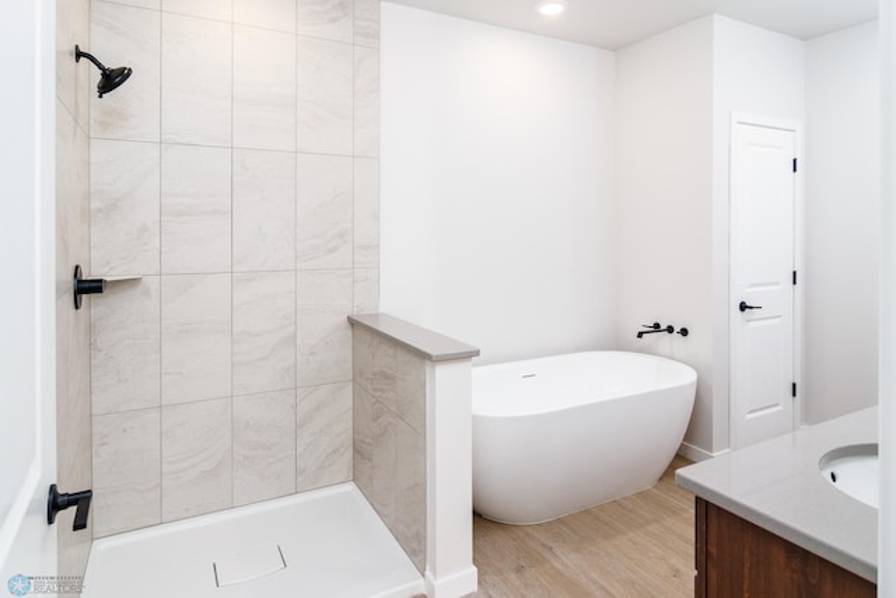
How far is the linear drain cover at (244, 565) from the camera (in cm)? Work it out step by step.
Endpoints: (213, 574), (284, 554)
Physical size ≈ 30.5 cm
Apparent size = sqrt((284 - 213)^2 + (574 - 554)^2) = 74 px
Focal length ≈ 540 px
Depth = focal length * physical size / apparent size = 540 * 30.5 / 74 = 222.6 cm
